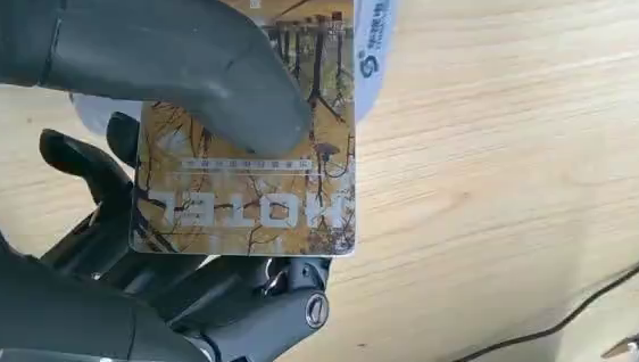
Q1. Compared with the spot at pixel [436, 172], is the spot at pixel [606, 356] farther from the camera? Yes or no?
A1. Yes

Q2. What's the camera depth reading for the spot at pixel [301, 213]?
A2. ~121mm

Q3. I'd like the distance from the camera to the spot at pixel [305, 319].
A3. ~126mm

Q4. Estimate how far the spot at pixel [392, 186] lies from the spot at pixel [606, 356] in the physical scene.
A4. ~379mm

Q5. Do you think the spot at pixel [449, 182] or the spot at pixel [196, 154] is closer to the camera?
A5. The spot at pixel [196, 154]

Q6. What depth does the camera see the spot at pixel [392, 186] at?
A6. ~280mm

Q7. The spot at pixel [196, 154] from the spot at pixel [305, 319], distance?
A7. ~51mm

